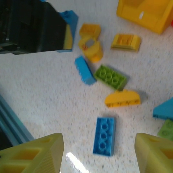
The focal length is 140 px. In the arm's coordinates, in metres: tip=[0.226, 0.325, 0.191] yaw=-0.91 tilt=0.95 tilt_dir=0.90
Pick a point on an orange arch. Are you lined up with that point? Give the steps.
Orange arch: at (122, 99)
Going straight down, the gripper lands at: (130, 149)
Offset right in the image ≈ -0.001 m
Offset up in the image ≈ 0.082 m
Image right, in the arm's axes = (cos(yaw), sin(yaw)) = (cos(-0.91), sin(-0.91)) = (0.614, -0.790)
Image up, in the arm's axes = (-sin(yaw), cos(yaw)) = (0.790, 0.614)
Move = offset right * image right + offset up * image up = -0.001 * (0.614, -0.790) + 0.082 * (0.790, 0.614) = (0.064, 0.051) m
Target = tip + move = (0.226, 0.325) + (0.064, 0.051) = (0.290, 0.376) m
Length of the move = sqrt(0.064^2 + 0.051^2) = 0.082 m
Lined up (within 0.02 m)? 0.082 >= 0.02, so no
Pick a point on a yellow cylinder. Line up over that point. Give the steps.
Yellow cylinder: at (91, 48)
Going straight down, the gripper lands at: (130, 149)
Offset right in the image ≈ -0.058 m
Offset up in the image ≈ 0.206 m
Image right, in the arm's axes = (cos(yaw), sin(yaw)) = (cos(-0.91), sin(-0.91)) = (0.614, -0.790)
Image up, in the arm's axes = (-sin(yaw), cos(yaw)) = (0.790, 0.614)
Move = offset right * image right + offset up * image up = -0.058 * (0.614, -0.790) + 0.206 * (0.790, 0.614) = (0.127, 0.172) m
Target = tip + move = (0.226, 0.325) + (0.127, 0.172) = (0.353, 0.497) m
Length of the move = sqrt(0.127^2 + 0.172^2) = 0.214 m
Lined up to begin with (within 0.02 m)? 0.214 >= 0.02, so no
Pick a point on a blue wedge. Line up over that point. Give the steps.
Blue wedge: at (172, 108)
Going straight down, the gripper lands at: (130, 149)
Offset right in the image ≈ 0.073 m
Offset up in the image ≈ 0.057 m
Image right, in the arm's axes = (cos(yaw), sin(yaw)) = (cos(-0.91), sin(-0.91)) = (0.614, -0.790)
Image up, in the arm's axes = (-sin(yaw), cos(yaw)) = (0.790, 0.614)
Move = offset right * image right + offset up * image up = 0.073 * (0.614, -0.790) + 0.057 * (0.790, 0.614) = (0.090, -0.023) m
Target = tip + move = (0.226, 0.325) + (0.090, -0.023) = (0.316, 0.302) m
Length of the move = sqrt(0.090^2 + (-0.023)^2) = 0.093 m
Lined up to begin with (within 0.02 m)? 0.093 >= 0.02, so no
